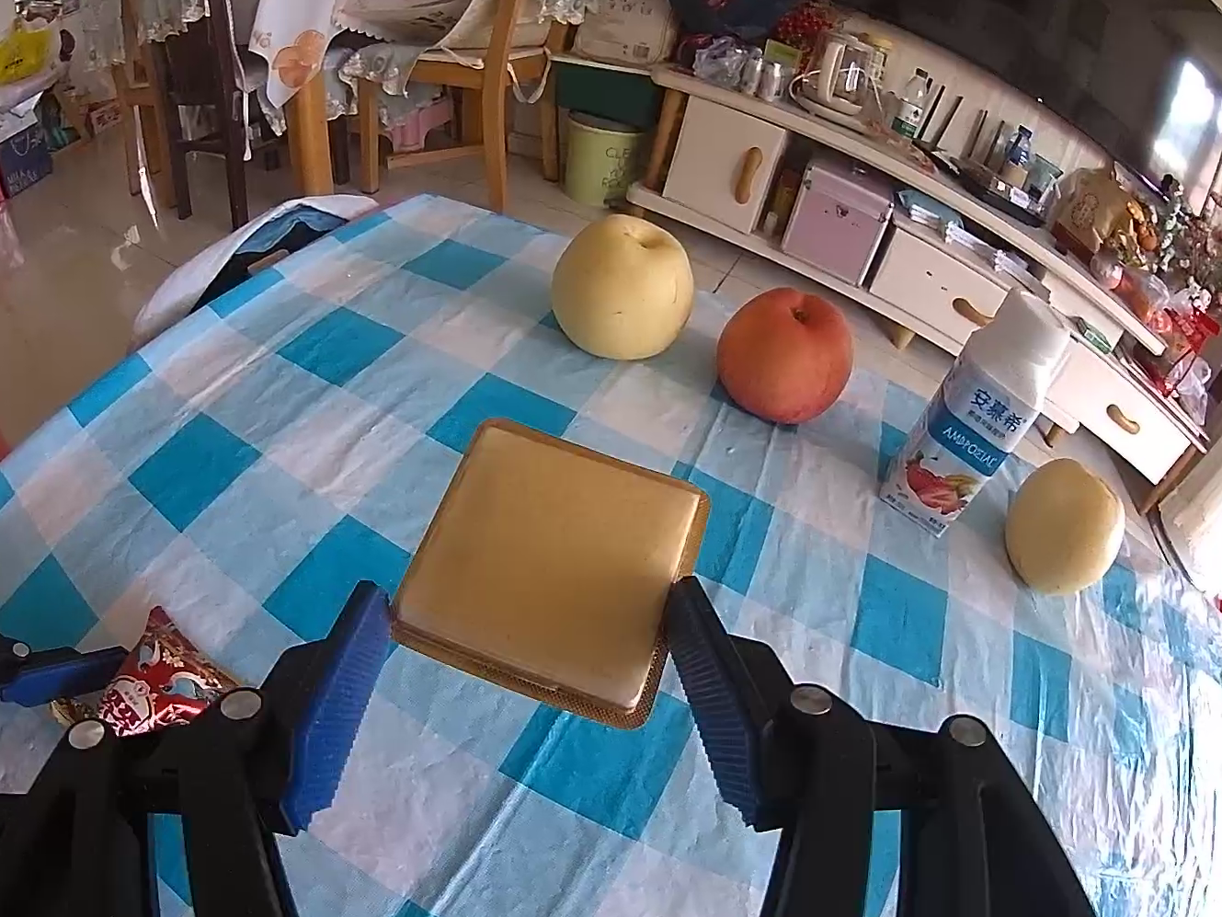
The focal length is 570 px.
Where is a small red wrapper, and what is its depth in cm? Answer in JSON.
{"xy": [164, 681], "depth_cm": 15.2}
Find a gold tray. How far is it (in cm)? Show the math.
Pixel: (553, 552)
Endpoints: (428, 528), (662, 608)
Apparent size = sqrt((662 - 428)^2 + (608 - 528)^2) = 247 px
Physical size ≈ 5.4 cm
Distance = focal length * physical size / apparent size = 570 * 5.4 / 247 = 12.5 cm
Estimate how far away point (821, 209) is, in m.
1.053
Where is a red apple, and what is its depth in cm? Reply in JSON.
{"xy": [787, 348], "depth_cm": 26.2}
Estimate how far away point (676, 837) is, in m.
0.157
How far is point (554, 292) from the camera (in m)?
0.305
